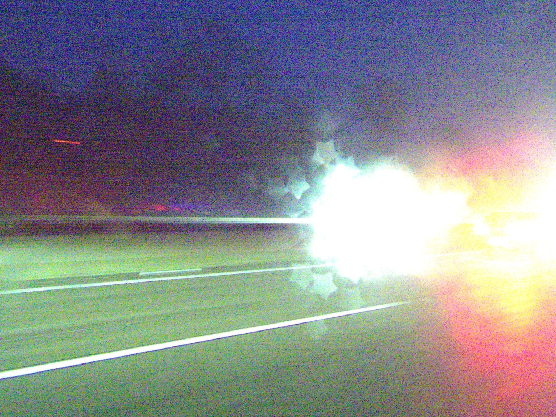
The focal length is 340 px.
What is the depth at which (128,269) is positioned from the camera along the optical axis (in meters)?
8.38

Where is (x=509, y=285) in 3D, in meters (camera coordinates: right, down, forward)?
(4.89, 1.57, 7.21)

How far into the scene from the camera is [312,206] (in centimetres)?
5199

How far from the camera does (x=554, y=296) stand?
251 inches

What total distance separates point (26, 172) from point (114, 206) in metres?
7.14

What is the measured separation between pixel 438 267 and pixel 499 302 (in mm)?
3446

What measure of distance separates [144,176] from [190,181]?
21.4 feet

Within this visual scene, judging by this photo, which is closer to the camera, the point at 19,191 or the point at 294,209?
the point at 19,191

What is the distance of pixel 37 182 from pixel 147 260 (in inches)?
1059

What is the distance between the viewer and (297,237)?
441 inches

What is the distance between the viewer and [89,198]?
97.8 feet

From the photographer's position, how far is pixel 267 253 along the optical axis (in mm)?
10481

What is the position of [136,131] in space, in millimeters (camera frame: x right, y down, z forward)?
(-12802, -6670, 30944)

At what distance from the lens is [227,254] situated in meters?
9.81

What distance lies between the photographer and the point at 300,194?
170ft

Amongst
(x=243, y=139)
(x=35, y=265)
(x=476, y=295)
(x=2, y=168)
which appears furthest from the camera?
(x=243, y=139)

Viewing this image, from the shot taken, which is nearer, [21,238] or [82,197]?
[21,238]

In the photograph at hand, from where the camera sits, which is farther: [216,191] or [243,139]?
[243,139]

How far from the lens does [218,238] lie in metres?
9.76

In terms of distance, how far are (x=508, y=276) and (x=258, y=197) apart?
112 ft

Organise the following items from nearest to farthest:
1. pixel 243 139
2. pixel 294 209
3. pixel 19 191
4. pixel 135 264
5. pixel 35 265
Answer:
pixel 35 265 → pixel 135 264 → pixel 19 191 → pixel 243 139 → pixel 294 209

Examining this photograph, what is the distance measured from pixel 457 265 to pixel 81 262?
9849 mm

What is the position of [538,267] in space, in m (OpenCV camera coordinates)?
(7.35, 1.61, 9.63)
